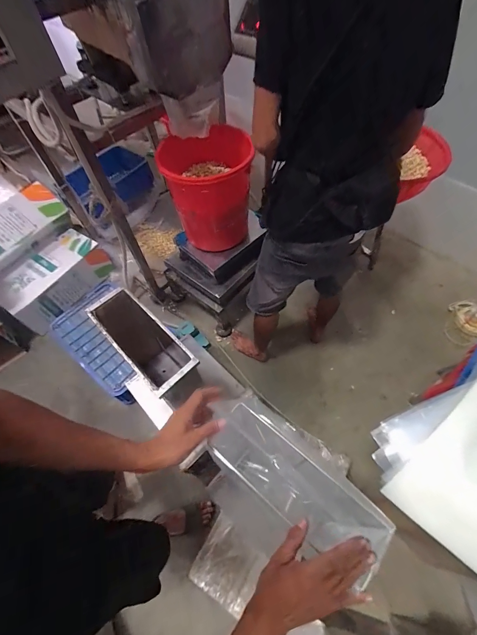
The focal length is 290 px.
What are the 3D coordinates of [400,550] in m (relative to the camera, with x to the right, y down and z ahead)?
(0.628, 0.902, 1.128)

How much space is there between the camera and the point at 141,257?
1856 millimetres

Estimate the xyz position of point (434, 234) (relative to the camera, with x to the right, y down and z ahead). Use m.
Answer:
(1.207, -0.511, 1.798)

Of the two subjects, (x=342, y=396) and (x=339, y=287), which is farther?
(x=342, y=396)

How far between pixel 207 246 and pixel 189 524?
1.203m

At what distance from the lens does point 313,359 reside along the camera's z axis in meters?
1.624

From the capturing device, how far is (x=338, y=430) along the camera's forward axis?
4.448 ft

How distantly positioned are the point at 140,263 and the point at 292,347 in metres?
1.095

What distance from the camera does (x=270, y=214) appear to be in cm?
90.7

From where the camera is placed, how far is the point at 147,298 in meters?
1.868

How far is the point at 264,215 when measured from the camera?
3.098 feet

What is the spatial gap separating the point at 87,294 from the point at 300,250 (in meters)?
1.477

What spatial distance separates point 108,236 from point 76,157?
1036 mm

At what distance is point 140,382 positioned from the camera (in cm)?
135.8

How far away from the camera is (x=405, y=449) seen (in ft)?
2.059

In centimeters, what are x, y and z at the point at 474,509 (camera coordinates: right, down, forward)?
(46.0, 37.6, 57.0)

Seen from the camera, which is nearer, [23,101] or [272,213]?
[272,213]

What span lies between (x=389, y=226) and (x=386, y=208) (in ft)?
4.352

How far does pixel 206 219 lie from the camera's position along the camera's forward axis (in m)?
1.208

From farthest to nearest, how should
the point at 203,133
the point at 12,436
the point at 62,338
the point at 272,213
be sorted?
the point at 62,338, the point at 203,133, the point at 272,213, the point at 12,436

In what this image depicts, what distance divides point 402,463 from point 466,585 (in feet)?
2.738

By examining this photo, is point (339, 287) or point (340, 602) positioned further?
point (339, 287)

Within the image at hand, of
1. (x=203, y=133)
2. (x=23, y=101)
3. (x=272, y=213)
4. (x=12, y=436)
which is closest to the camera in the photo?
(x=12, y=436)
